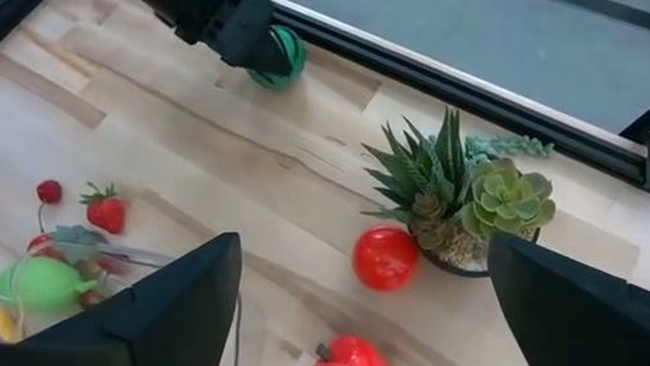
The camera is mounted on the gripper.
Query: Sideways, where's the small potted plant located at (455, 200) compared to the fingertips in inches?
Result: Right by 2.9 inches
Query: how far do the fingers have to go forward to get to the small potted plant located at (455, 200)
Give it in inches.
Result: 7.1 inches
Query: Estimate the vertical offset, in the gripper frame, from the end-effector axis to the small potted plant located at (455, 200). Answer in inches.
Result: Down by 2.5 inches
